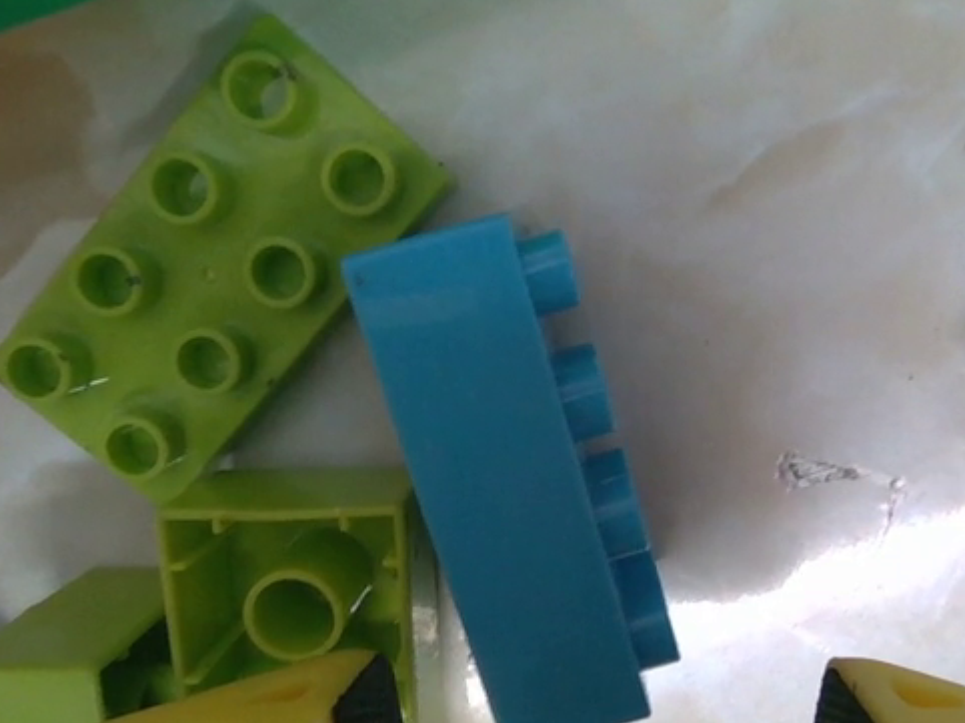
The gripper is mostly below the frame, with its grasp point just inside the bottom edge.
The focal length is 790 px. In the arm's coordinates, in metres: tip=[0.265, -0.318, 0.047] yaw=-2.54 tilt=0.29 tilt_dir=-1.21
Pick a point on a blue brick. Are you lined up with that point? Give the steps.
Blue brick: pixel (503, 521)
Where the gripper would land: (602, 669)
Error right in the image ~ -0.012 m
Error up in the image ~ 0.019 m
Image right, in the arm's axes = (cos(yaw), sin(yaw)) = (cos(-2.54), sin(-2.54)) = (-0.824, -0.566)
Image up, in the arm's axes = (-sin(yaw), cos(yaw)) = (0.566, -0.824)
Move = error right * image right + error up * image up = -0.012 * (-0.824, -0.566) + 0.019 * (0.566, -0.824) = (0.021, -0.009) m
New position = tip + move = (0.265, -0.318) + (0.021, -0.009) = (0.286, -0.327) m
Distance to move = sqrt(0.021**2 + (-0.009)**2) = 0.023 m
Lined up (within 0.02 m)? 0.023 >= 0.02, so no
